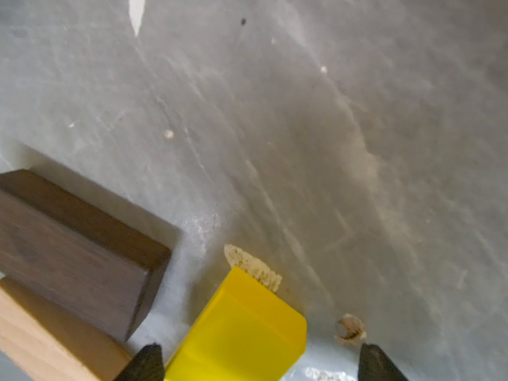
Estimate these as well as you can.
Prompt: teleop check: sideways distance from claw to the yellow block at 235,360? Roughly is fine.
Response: Taken left-right from the claw, the yellow block at 235,360 is located 6 mm to the left.

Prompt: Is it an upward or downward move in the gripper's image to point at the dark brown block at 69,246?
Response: To aim directly at the dark brown block at 69,246, the end effector must shift, in its own camera frame, up.

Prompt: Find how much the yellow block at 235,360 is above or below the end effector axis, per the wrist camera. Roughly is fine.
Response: According to the wrist camera, the yellow block at 235,360 sits relative to the claw's center line at 5 mm up.

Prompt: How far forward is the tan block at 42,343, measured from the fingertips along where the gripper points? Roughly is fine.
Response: The axial distance from the jaws to the tan block at 42,343 is 8 mm.

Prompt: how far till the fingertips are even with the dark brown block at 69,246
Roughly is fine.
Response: The gripper's remaining advance to be level with the dark brown block at 69,246 is 11 mm.

